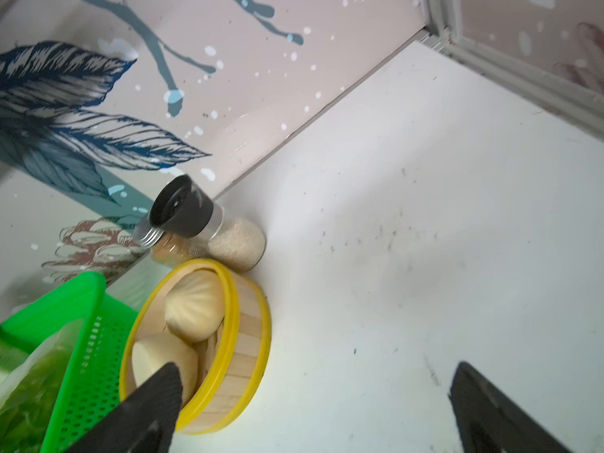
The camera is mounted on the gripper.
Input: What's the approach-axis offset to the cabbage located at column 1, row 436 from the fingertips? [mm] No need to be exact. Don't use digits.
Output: Ninety-three millimetres.
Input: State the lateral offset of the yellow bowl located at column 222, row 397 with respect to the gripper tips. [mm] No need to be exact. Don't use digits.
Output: Left eighty-seven millimetres.
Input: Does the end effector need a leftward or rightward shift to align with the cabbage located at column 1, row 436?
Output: Left.
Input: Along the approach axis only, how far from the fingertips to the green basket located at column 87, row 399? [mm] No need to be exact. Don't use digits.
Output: One hundred twenty-one millimetres.
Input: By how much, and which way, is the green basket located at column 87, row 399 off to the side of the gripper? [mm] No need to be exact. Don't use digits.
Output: Left two hundred fifty-one millimetres.
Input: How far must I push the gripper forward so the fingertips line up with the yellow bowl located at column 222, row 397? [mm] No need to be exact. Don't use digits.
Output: Ninety-five millimetres.
